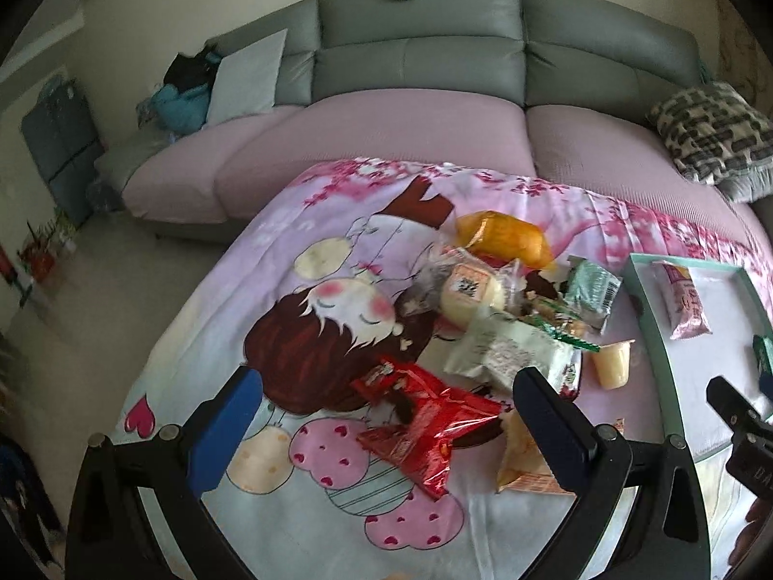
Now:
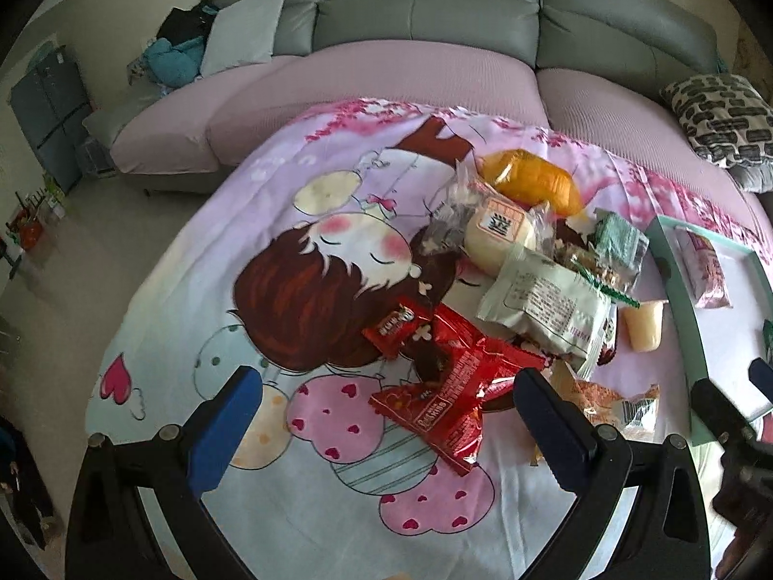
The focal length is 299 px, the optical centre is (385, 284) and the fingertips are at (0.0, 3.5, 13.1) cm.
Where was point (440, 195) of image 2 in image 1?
[422, 257]
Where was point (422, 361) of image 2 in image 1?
[401, 406]
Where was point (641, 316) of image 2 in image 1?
[606, 357]
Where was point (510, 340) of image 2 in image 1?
[474, 389]
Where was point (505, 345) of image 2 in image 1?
[466, 393]
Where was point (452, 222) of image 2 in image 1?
[429, 286]
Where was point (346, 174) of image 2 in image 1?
[339, 240]
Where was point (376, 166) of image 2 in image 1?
[365, 232]
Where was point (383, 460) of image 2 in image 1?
[369, 487]
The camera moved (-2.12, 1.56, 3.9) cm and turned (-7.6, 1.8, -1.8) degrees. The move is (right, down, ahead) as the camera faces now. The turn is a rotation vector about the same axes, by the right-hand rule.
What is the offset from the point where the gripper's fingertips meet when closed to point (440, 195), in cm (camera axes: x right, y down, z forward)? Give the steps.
Match in image 1: (422, 257)
Lens distortion: too large to triangulate
Depth by eye ~ 26.2 cm
Right of the camera ~ 5.0 cm
Down from the camera ~ -8.2 cm
From the fingertips = (right, down, depth) - fingertips = (5.0, -8.2, 26.2) - (0.0, 3.5, 13.1) = (5.0, -11.7, 13.1) cm
Between the fingers? no
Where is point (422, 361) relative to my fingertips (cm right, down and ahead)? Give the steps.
Match in image 1: (401, 406)
Lens distortion: small
Without the rotation = (401, 406) rotated by (7.6, -1.8, 1.8) degrees = (388, 362)
Shift in x = 388 - 422 = -34 px
Pixels from centre = 388 - 385 = 3 px
Depth = (focal length * move right - pixels from centre * move ahead) / shift = (299 * (-2.12) - 3 * 3.9) / (-34) = (-633.88 - 11.7) / (-34) = -645.58 / (-34) = 19.0 cm
Right of the camera = (x - centre x) * depth / focal length = (422 - 385) * 19.0 / 299 = 2.4 cm
Down from the camera = (y - centre y) * depth / focal length = (361 - 284) * 19.0 / 299 = 4.9 cm
From the fingertips = (right, down, depth) - fingertips = (2.4, 4.9, 19.0) - (0.0, 3.5, 13.1) = (2.4, 1.4, 5.9) cm
Between the fingers? no
